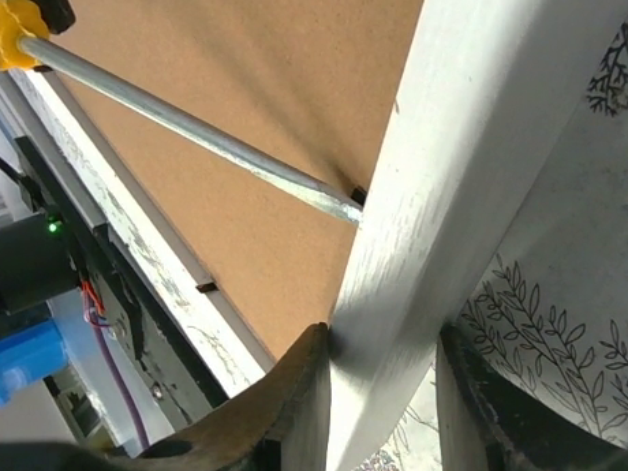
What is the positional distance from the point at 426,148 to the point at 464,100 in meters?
0.01

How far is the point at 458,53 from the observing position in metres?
0.08

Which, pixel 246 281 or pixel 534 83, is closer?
pixel 534 83

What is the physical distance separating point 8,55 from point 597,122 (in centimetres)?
12.8

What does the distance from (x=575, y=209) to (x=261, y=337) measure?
0.586 ft

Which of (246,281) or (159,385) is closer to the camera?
(246,281)

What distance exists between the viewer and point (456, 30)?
8.2 cm

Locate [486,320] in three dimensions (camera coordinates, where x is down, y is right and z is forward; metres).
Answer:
(0.020, 0.040, 0.133)

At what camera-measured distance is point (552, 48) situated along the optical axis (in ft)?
0.26

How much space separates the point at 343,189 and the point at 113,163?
0.21m

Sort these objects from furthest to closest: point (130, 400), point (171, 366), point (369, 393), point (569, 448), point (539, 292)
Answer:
point (130, 400), point (171, 366), point (369, 393), point (539, 292), point (569, 448)

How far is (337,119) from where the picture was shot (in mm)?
152

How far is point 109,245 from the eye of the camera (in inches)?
17.07

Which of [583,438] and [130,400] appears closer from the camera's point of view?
[583,438]

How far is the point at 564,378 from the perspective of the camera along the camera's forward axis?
119mm

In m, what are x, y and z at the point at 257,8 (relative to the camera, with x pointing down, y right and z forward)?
(-0.061, -0.015, 0.164)

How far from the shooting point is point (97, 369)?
74.4 cm

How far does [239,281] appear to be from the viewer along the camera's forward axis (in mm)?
254

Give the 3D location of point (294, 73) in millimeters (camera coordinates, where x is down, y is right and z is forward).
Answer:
(-43, -5, 161)

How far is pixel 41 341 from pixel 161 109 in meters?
0.87

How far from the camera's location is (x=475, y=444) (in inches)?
2.90

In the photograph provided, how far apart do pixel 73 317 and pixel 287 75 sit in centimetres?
64.6

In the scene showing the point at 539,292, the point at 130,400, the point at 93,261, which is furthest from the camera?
the point at 130,400
